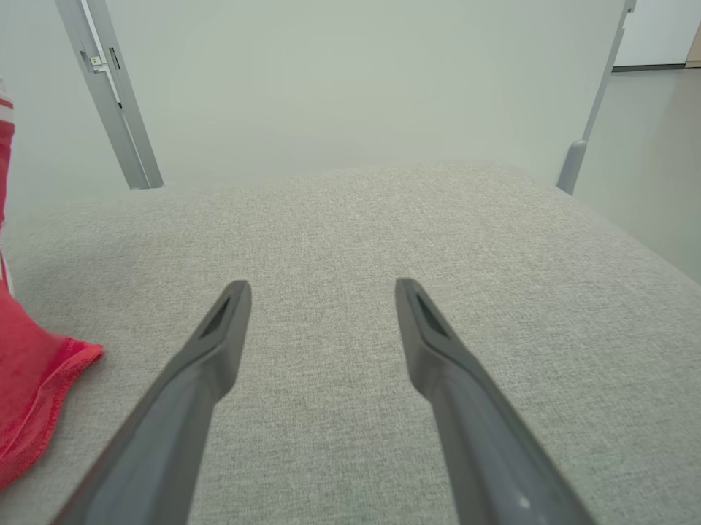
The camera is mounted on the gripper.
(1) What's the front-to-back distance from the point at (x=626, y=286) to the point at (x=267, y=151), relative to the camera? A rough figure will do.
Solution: The gap is 0.47 metres.
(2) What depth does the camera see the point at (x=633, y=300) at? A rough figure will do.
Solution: Its depth is about 0.26 metres.
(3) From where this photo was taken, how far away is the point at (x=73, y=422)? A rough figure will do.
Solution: Around 0.17 metres.
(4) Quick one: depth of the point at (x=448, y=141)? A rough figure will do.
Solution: Roughly 0.82 metres.
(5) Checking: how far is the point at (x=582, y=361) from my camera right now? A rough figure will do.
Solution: Close to 0.22 metres.
